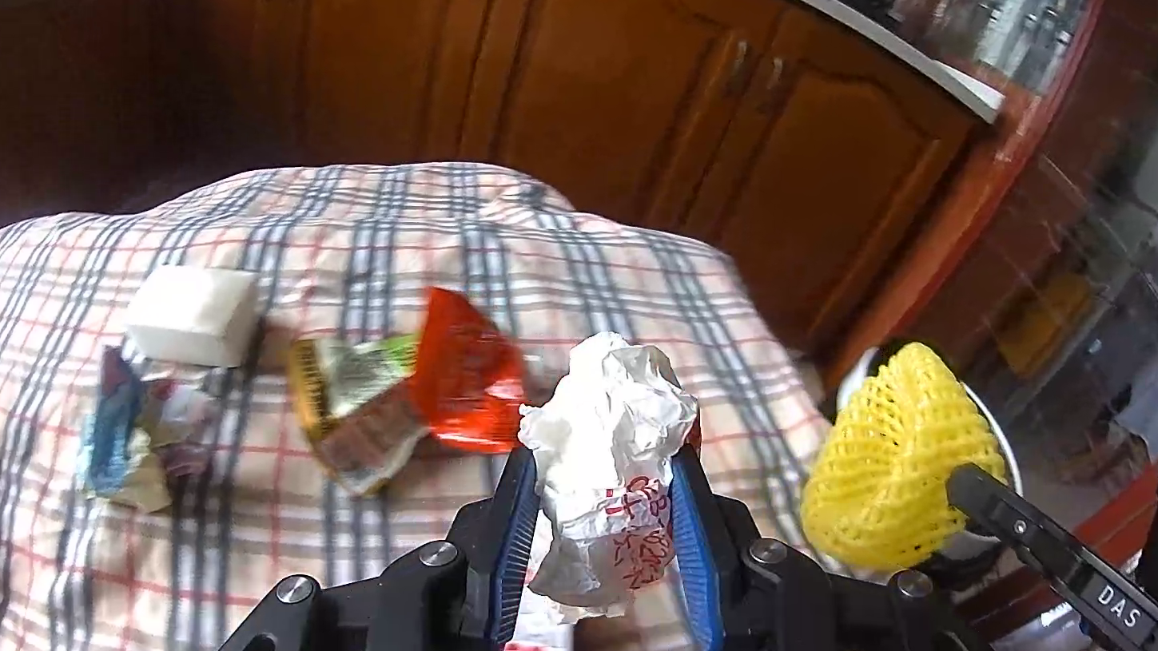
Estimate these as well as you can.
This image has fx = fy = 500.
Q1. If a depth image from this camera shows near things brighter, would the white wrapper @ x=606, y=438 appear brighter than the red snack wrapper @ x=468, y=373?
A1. Yes.

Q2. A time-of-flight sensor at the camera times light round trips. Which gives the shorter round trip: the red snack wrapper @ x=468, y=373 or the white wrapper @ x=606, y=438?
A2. The white wrapper.

